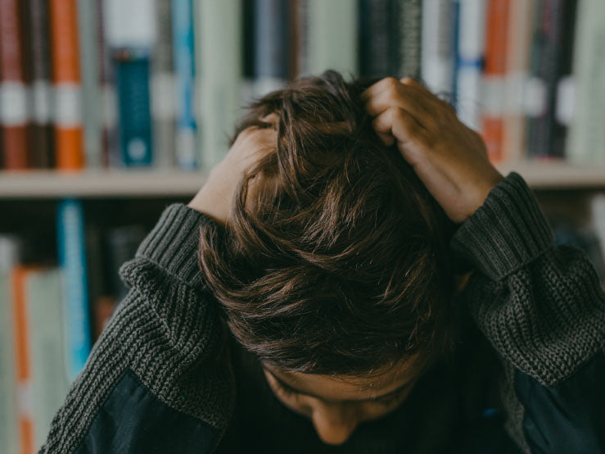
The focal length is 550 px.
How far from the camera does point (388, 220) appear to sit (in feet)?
1.46

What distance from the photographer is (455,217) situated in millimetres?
523

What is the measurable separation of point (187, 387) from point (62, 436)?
0.42 feet

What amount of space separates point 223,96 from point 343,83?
0.95ft

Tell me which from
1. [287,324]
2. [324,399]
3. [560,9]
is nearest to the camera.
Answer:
[287,324]

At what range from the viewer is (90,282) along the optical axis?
2.80ft

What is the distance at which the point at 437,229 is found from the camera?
1.65 ft

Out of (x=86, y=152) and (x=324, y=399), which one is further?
(x=86, y=152)

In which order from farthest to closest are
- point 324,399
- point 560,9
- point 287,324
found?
1. point 560,9
2. point 324,399
3. point 287,324

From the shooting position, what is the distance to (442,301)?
1.63 ft

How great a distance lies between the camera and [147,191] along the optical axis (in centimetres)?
79

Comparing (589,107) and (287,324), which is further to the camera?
(589,107)

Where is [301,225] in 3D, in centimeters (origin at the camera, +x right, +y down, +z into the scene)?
(0, 0, 44)

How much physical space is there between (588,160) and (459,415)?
41 centimetres

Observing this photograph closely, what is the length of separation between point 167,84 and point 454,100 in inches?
15.7

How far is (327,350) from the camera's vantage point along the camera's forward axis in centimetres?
45

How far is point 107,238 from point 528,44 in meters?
0.69

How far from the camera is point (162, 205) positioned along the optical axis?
1.05 meters

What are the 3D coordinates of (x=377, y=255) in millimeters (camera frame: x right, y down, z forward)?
(60, 22, 437)

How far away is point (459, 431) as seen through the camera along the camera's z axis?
69cm

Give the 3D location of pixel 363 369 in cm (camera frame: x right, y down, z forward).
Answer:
(5, 12, 46)

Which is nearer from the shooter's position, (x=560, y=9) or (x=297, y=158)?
(x=297, y=158)

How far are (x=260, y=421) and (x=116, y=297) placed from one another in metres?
0.34
